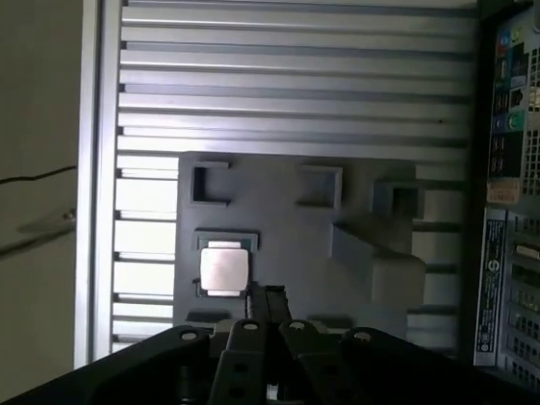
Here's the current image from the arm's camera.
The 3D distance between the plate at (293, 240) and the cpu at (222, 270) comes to seven centimetres.
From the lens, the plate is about thirty-five centimetres away.
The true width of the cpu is four centimetres.
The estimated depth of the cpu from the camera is thirty-four centimetres.
